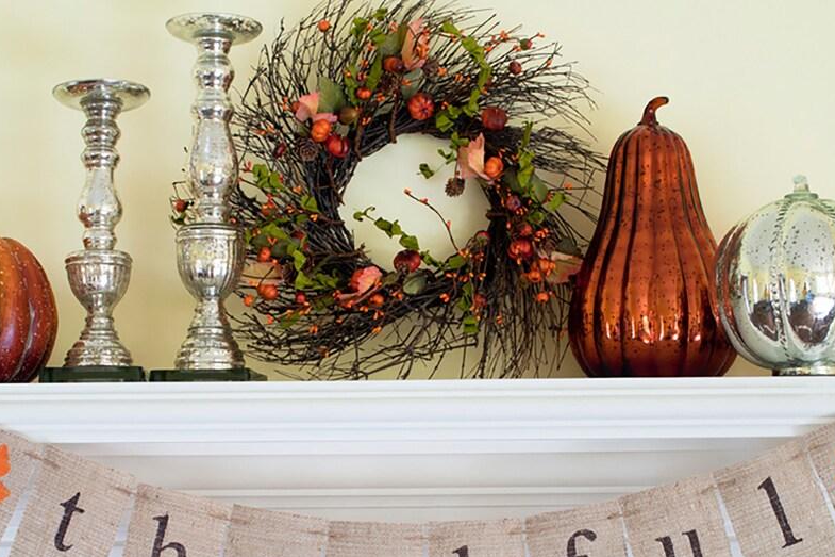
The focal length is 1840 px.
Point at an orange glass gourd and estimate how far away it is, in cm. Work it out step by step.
Pixel: (649, 267)
Edge pixels: (649, 374), (652, 100)
Size in pixels = √((652 − 649)² + (374 − 100)²) = 274 px
True size ≈ 34.8 cm
Distance from the camera = focal length × true size / size in pixels = 1840 × 34.8 / 274 = 233.7 cm
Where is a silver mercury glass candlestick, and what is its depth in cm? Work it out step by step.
Pixel: (212, 202)
Edge pixels: (207, 378), (215, 14)
Size in pixels = √((215 − 207)² + (378 − 14)²) = 364 px
True size ≈ 46.0 cm
Distance from the camera = focal length × true size / size in pixels = 1840 × 46.0 / 364 = 232.5 cm
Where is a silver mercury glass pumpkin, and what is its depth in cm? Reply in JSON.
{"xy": [805, 285], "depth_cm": 217.5}
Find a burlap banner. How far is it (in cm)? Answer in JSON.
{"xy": [398, 553], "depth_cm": 213.3}
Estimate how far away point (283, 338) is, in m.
2.464
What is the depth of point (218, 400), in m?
2.145
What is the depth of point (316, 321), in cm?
244.0
